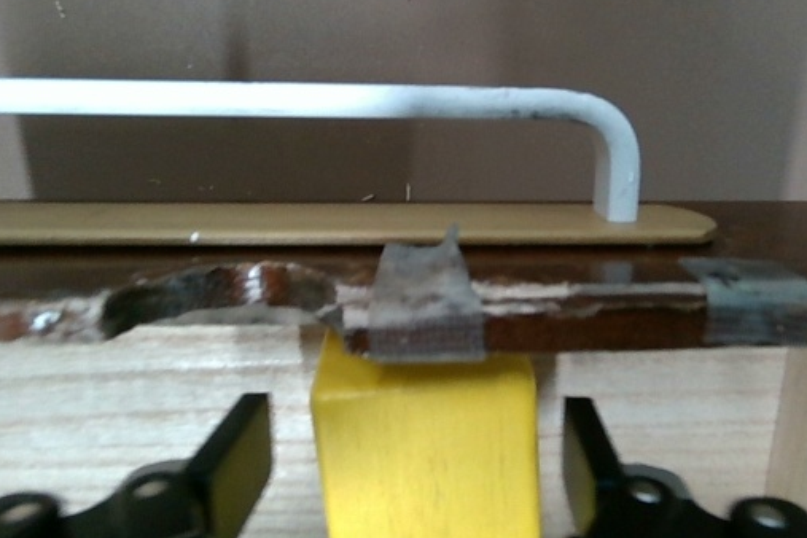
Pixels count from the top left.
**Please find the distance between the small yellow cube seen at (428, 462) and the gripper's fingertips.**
Roughly 0.027m.

